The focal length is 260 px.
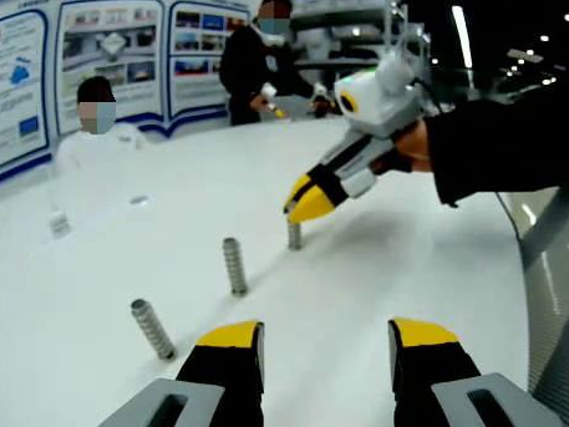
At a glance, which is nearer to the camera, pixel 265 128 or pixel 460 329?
pixel 460 329

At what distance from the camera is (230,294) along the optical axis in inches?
9.40

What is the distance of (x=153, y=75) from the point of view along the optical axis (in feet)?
5.89

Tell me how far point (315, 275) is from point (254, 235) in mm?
106

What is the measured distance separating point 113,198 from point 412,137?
1.776ft

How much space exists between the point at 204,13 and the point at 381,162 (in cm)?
258.5

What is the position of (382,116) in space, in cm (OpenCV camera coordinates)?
(9.1, -9.1, 22.3)

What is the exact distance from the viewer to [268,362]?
17.1 centimetres

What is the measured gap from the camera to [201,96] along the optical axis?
2224mm

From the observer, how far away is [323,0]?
2.03 metres

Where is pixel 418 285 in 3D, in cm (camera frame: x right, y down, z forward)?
(12.9, 7.3, 22.9)

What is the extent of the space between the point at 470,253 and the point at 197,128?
96.76 inches

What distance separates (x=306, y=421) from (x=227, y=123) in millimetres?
2693

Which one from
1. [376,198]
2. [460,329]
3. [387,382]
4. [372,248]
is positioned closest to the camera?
[387,382]

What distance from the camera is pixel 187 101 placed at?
7.018 ft

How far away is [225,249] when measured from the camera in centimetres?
21.6

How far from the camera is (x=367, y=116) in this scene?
0.769 feet

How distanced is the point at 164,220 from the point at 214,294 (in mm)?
191

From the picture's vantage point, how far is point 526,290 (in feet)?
0.61

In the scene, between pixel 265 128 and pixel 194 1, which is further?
pixel 194 1

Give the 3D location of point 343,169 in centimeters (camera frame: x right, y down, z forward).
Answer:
(5.8, -4.3, 25.7)

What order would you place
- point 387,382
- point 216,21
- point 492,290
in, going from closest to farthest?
point 387,382, point 492,290, point 216,21

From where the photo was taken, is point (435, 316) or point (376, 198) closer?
point (435, 316)
